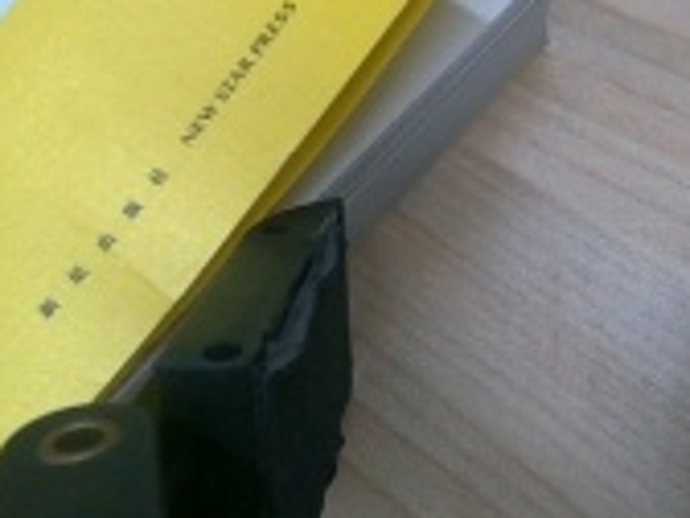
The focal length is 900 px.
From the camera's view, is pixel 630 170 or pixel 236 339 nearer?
pixel 236 339

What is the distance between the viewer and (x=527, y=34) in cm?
12.4

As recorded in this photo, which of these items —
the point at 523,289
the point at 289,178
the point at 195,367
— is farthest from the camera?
the point at 523,289

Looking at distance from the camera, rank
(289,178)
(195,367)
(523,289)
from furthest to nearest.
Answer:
(523,289) → (289,178) → (195,367)

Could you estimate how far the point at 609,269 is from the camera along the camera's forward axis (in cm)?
11.2

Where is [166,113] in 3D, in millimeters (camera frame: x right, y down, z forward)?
(-19, -16, 101)

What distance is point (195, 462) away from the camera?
0.213ft

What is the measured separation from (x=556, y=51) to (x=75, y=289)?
2.97 inches

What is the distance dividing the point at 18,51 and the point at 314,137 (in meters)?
0.039

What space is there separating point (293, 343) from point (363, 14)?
0.043 metres

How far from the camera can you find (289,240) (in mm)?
82

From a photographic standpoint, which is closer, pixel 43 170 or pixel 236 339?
pixel 236 339

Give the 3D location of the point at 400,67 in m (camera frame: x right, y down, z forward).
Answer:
(0.007, -0.024, 0.111)

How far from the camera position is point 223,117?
3.89 inches

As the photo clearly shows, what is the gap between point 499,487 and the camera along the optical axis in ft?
0.335

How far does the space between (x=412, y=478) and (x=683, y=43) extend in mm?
76

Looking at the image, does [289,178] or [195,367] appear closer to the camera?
[195,367]

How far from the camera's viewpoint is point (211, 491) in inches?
2.57

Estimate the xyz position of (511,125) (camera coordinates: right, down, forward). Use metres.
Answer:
(0.024, -0.019, 0.125)

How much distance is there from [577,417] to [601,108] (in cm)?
4.6

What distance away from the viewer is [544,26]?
12.7 cm

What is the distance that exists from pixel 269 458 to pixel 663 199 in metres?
0.074

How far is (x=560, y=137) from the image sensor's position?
123mm
